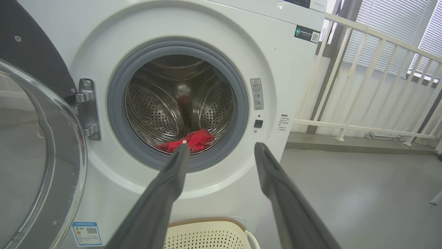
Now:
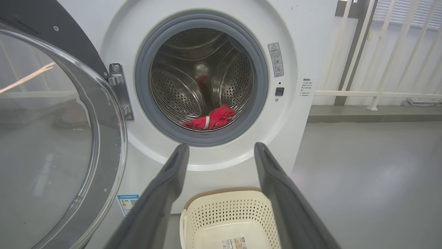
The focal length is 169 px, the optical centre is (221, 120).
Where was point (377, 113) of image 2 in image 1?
[344, 143]
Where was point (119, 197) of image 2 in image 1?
[74, 224]
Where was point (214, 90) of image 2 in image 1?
[194, 111]
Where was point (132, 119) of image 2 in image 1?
[98, 138]
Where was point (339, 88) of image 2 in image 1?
[311, 118]
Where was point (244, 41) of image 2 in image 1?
[227, 73]
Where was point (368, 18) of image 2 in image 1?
[339, 59]
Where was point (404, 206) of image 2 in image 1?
[368, 239]
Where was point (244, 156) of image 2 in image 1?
[218, 185]
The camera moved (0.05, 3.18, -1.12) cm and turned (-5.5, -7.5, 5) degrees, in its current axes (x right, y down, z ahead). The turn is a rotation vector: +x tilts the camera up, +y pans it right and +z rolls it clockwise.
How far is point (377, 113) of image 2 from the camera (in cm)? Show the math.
Match in image 1: (344, 143)
Lens distortion: too large to triangulate
Estimated depth ≈ 138.2 cm
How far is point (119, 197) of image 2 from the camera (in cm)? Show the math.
Match in image 1: (74, 224)
Lens distortion: too large to triangulate
Estimated depth ≈ 52.2 cm
